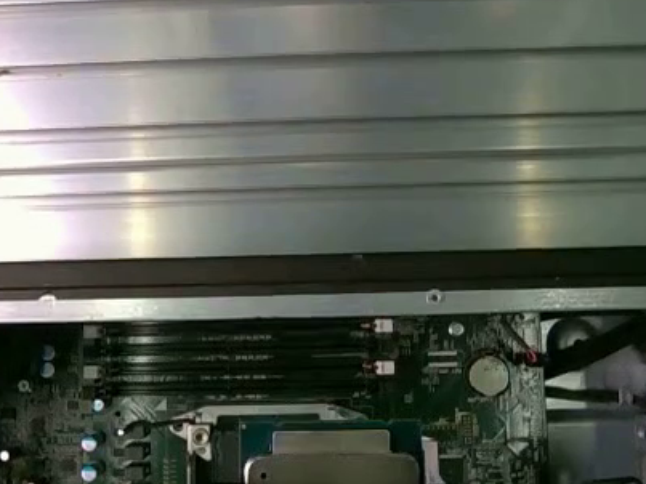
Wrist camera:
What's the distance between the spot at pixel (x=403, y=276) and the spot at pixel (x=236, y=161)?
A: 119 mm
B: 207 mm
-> B
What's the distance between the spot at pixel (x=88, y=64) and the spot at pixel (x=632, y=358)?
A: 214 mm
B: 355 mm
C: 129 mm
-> B
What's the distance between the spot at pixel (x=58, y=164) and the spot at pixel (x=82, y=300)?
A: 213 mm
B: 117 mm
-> A
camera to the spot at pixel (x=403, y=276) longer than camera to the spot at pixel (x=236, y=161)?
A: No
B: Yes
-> A
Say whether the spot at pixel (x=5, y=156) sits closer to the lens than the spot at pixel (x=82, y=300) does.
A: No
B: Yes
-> A
